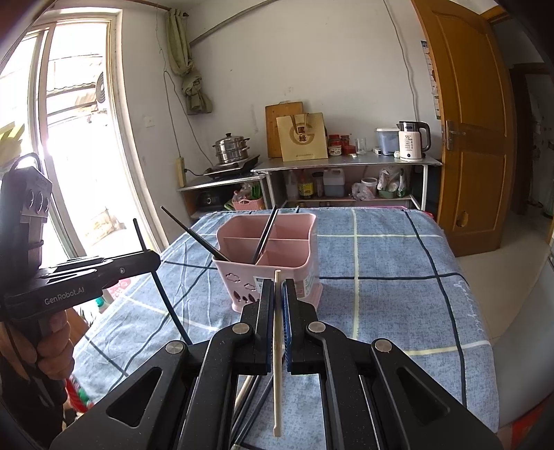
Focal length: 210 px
distance to the pink divided caddy at (239, 277) minus distance to point (250, 345) = 0.231m
range offset point (145, 224) behind point (221, 279) = 0.940m
nearer the camera, point (302, 158) or point (296, 300) = point (296, 300)
camera-to-point (114, 268) distance = 0.127m
point (226, 332) camera range = 0.075m
Euclidean distance point (221, 279) to the pink divided caddy at (239, 277) = 0.149m
real distance point (114, 268) to point (250, 345) = 0.128m
estimated 3D distance, point (226, 332) to point (296, 300) = 0.037m
